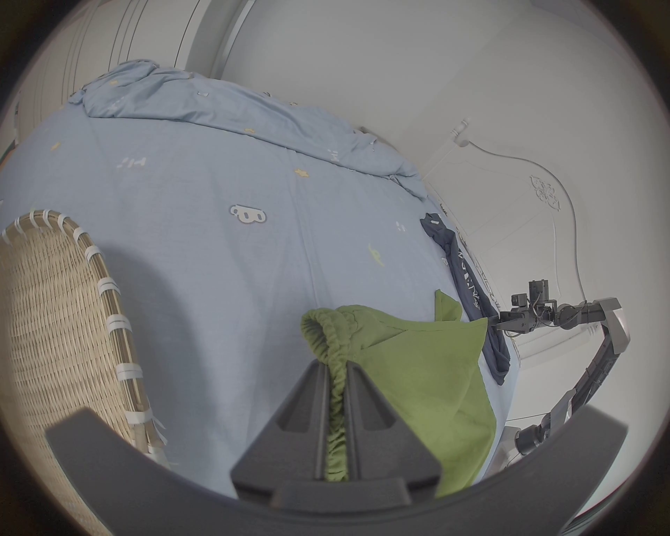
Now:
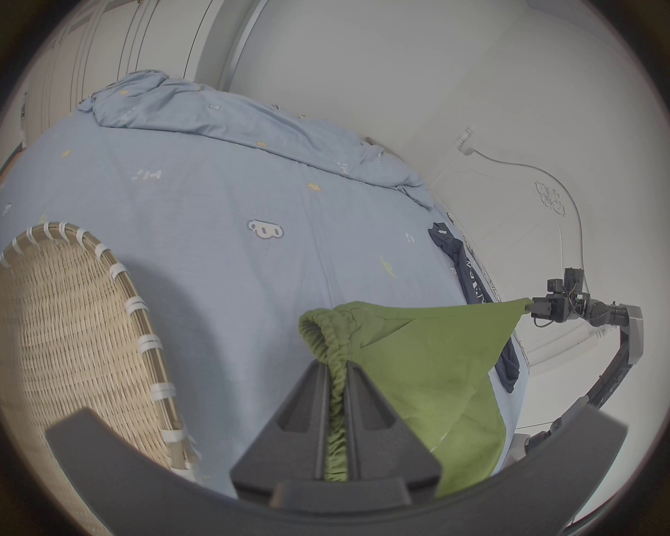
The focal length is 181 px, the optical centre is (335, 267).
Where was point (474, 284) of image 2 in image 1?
[466, 275]
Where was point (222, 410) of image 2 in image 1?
[197, 398]
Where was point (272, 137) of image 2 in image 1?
[261, 124]
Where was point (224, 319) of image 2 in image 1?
[201, 305]
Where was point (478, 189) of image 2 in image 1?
[472, 181]
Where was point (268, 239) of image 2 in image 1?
[250, 224]
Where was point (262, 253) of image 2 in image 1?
[243, 238]
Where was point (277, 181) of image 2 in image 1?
[263, 167]
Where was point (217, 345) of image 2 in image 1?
[194, 330]
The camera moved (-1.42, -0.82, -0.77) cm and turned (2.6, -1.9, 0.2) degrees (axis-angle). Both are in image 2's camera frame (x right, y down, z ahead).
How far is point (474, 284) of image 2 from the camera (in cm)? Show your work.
Match in image 1: (466, 275)
Lens distortion: too large to triangulate
Depth ≈ 56.9 cm
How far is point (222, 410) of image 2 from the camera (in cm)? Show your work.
Match in image 1: (197, 398)
Lens distortion: too large to triangulate
Depth ≈ 11.2 cm
